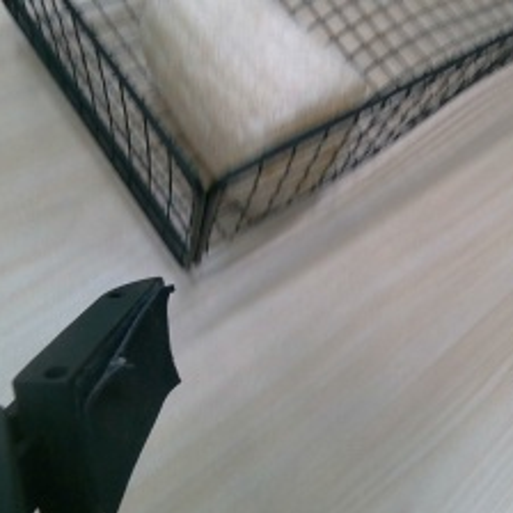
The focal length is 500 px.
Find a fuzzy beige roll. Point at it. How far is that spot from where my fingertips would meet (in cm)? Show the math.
Where the fingertips would meet: pixel (342, 308), depth ≈ 11.4 cm
Fuzzy beige roll: pixel (255, 83), depth ≈ 16.6 cm
Forward = object depth - fingertip depth = 16.6 - 11.4 = 5.2 cm
Right of the fingertips ≈ -2.5 cm
Down from the fingertips ≈ -7.2 cm
Total distance = √(forward² + right² + down²) = √(5.2² + (-2.5)² + (-7.2)²) = 9.2 cm
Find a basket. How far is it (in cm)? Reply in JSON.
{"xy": [422, 46], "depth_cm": 28.1}
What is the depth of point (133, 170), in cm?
20.8
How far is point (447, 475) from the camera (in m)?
0.215
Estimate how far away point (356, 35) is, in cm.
27.2
